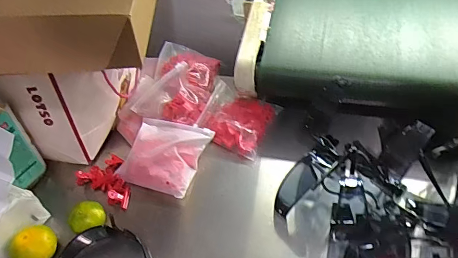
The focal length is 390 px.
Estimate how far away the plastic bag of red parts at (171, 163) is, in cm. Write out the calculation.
Edges: (180, 123), (149, 189)
Actual span ≈ 13.0 cm
Span in the image = sqrt((180 - 149)^2 + (189 - 123)^2) = 73 px
Distance from the camera = focal length * actual span / span in the image = 390 * 13.0 / 73 = 69.5 cm
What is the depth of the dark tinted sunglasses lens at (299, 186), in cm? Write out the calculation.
Edges: (314, 168), (274, 209)
Actual span ≈ 9.1 cm
Span in the image = sqrt((314 - 274)^2 + (209 - 168)^2) = 57 px
Distance from the camera = focal length * actual span / span in the image = 390 * 9.1 / 57 = 62.3 cm
